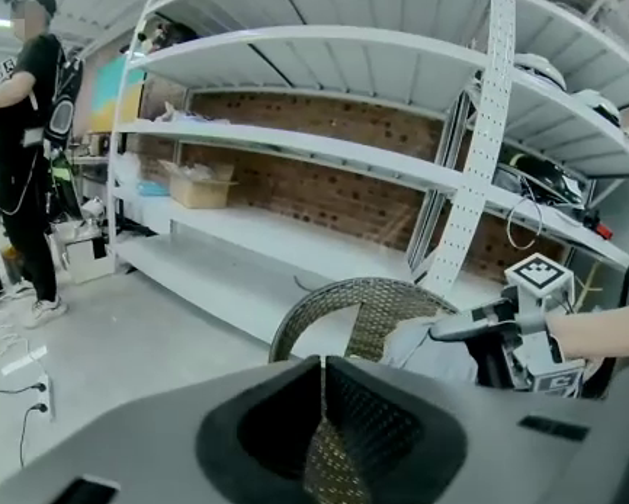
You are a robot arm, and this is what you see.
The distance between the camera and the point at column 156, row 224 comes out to 1.96 metres.
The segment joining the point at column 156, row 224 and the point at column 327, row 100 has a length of 1.96 metres.
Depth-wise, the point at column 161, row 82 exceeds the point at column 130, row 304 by 0.49 metres.
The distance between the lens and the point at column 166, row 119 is 1.09 metres.
